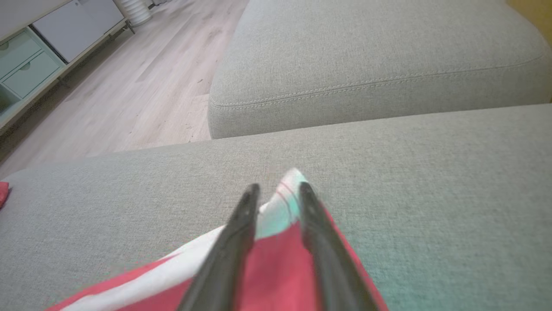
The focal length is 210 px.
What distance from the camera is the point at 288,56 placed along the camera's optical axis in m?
0.350

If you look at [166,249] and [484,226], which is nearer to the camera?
[484,226]

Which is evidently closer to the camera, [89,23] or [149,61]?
[149,61]

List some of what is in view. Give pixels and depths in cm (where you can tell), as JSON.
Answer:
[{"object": "pale cabinet", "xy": [39, 47]}, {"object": "grey cushion", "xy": [375, 60], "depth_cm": 29.9}]

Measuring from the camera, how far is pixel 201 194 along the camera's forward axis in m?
0.194

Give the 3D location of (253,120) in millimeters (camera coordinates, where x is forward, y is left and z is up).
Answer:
(353, 37, 87)

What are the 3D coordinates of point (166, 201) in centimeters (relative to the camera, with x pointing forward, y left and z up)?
(19.8, 10.3, -2.7)

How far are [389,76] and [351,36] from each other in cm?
9.8

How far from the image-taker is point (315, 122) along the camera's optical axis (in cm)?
33.3

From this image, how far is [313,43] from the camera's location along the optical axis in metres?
0.347

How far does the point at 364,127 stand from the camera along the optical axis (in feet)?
0.688

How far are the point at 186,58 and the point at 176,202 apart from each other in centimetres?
156.8

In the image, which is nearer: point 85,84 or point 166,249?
point 166,249

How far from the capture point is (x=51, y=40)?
1506 millimetres

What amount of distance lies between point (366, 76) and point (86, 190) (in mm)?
391

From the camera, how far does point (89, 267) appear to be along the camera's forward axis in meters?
0.172

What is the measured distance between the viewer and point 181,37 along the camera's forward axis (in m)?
1.730

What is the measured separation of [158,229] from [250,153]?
108 mm
